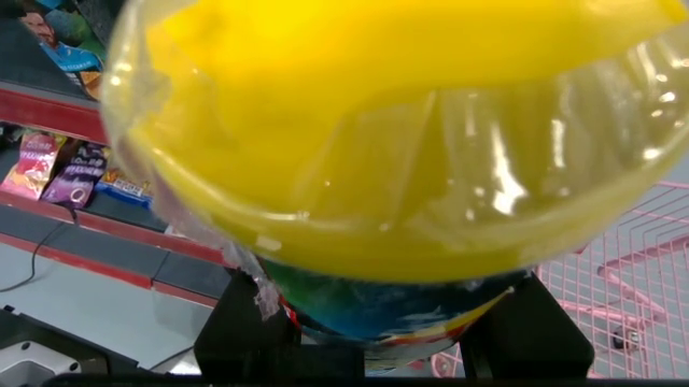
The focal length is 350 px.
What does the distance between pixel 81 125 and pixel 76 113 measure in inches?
0.52

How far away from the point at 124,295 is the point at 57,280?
26.7cm

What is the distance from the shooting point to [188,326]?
117.9cm

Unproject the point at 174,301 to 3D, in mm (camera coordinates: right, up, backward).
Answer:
(-555, -371, -1214)

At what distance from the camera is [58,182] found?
0.84 metres

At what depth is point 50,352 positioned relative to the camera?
37.2 centimetres

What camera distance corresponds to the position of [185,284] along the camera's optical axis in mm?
1156

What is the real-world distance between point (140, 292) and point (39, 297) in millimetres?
363

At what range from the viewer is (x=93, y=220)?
815 millimetres

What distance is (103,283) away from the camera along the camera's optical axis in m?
1.26

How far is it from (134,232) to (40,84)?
0.45 m

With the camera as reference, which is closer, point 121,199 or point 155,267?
point 121,199

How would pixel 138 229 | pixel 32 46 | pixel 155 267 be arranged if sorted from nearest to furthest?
pixel 32 46
pixel 138 229
pixel 155 267

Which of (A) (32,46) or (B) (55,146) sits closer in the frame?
(A) (32,46)

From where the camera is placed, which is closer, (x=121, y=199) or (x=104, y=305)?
(x=121, y=199)

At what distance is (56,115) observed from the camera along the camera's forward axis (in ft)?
1.33

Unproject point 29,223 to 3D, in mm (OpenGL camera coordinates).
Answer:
(-1141, -117, -1336)

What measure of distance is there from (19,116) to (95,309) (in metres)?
1.04

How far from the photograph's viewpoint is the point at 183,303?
1208 millimetres

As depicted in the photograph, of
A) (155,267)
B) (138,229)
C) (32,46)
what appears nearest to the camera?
(32,46)

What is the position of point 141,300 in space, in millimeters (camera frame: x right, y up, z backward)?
(-673, -370, -1224)

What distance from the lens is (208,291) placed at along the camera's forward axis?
1143 mm

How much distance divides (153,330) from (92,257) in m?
0.34
